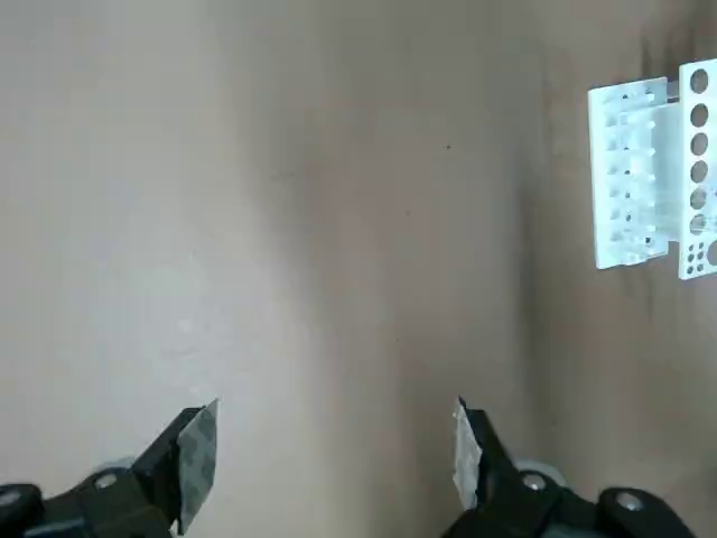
<question>what is distance of the spot at pixel (x=294, y=66) to the camera
Report lengths in inches. No need to be exact. Tell me briefly.</question>
<answer>Close to 17 in.</answer>
<question>For this image, determine the depth of the spot at pixel (x=112, y=293). Report lengths in inches. No need to be exact. Answer in a sentence.</question>
<answer>The spot at pixel (x=112, y=293) sits about 18 in away.</answer>
<question>Is the spot at pixel (x=285, y=45) further away from the camera than the spot at pixel (x=324, y=448)? (yes/no)</question>
<answer>no</answer>
<question>Which is nearer to us in this shot, the spot at pixel (x=447, y=388) or the spot at pixel (x=679, y=221)? Answer in a sentence.</question>
<answer>Pretty sure it's the spot at pixel (x=679, y=221).</answer>
<question>Give me the depth of the spot at pixel (x=389, y=393). Report lengths in inches. No need to be exact. Answer in a sentence.</question>
<answer>It's roughly 21 in from the lens.</answer>
